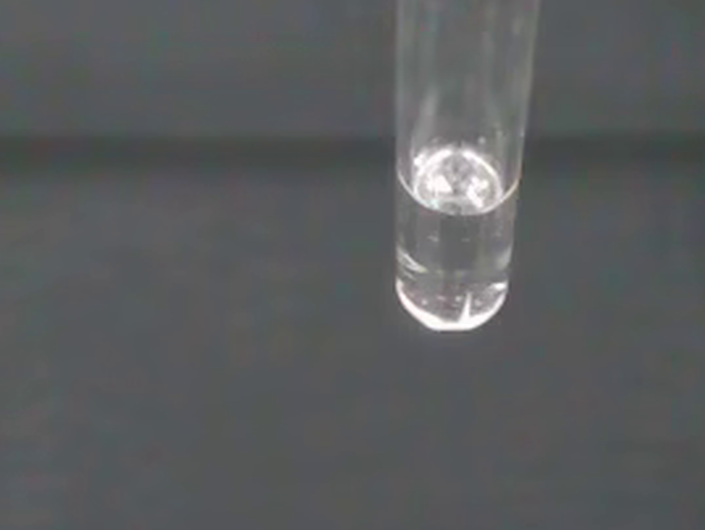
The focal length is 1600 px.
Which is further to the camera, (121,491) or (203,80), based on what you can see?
(203,80)

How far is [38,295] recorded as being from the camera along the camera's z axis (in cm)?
45.6

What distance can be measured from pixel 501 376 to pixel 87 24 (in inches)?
7.25

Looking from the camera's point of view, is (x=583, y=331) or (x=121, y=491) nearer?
(x=121, y=491)

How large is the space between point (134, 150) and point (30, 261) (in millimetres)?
51

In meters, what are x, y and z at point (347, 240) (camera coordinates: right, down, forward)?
(-0.002, -0.007, 0.475)

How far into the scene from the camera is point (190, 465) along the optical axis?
1.393 ft

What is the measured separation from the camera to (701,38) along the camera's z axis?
534 mm

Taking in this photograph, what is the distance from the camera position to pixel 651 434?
0.439 metres

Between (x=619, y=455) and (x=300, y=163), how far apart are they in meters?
0.135

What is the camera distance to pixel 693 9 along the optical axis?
0.543 metres

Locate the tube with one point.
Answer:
[465, 61]

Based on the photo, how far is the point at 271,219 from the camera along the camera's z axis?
478mm

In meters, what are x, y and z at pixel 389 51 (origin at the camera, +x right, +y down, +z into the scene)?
(0.012, -0.070, 0.523)

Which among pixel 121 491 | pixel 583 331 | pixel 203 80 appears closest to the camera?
pixel 121 491

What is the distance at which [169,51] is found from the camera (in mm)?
518

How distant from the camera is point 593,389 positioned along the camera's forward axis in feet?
1.467

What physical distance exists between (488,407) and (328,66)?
136 millimetres
